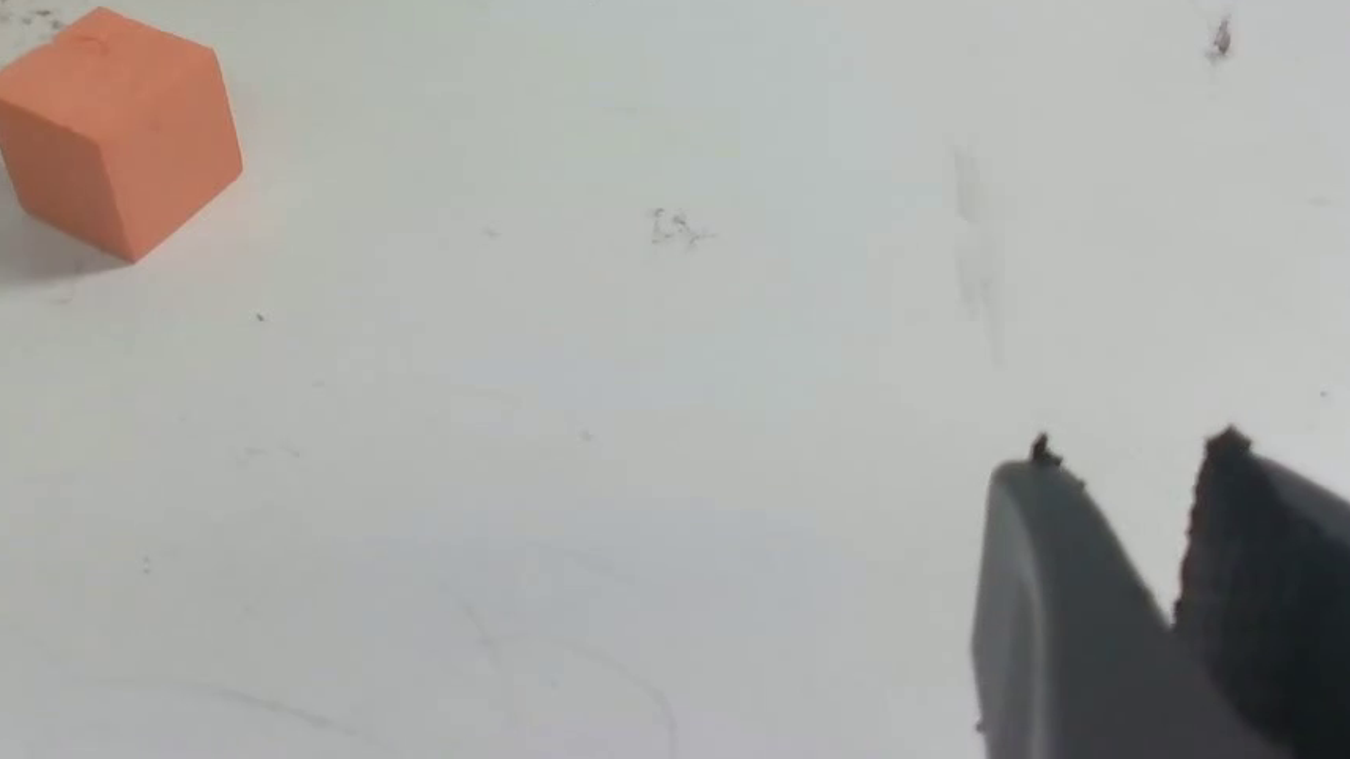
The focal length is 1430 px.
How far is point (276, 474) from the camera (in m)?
0.264
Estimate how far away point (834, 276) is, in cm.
29.4
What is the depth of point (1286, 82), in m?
0.332
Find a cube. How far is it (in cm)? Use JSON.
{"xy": [107, 106], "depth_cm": 29.1}
